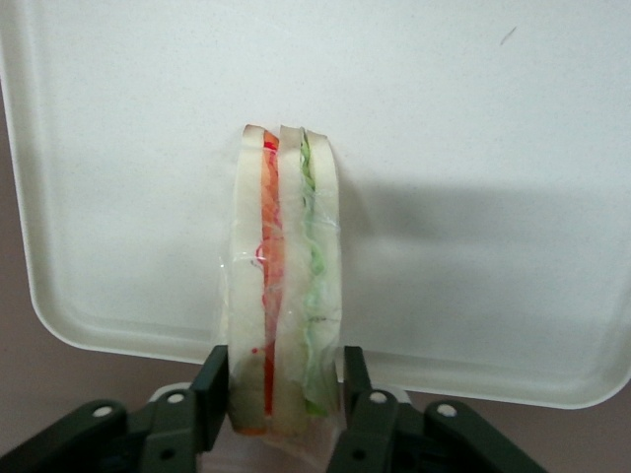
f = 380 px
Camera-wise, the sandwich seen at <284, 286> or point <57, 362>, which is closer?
sandwich seen at <284, 286>
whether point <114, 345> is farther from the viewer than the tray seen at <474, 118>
yes
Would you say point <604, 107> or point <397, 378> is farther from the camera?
point <397, 378>
